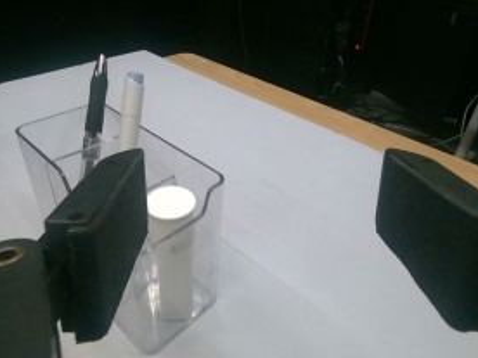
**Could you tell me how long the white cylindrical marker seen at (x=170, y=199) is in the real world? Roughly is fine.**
3 inches

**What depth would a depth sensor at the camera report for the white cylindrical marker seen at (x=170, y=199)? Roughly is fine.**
8 inches

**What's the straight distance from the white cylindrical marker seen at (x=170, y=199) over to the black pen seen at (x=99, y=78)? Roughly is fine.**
4 inches

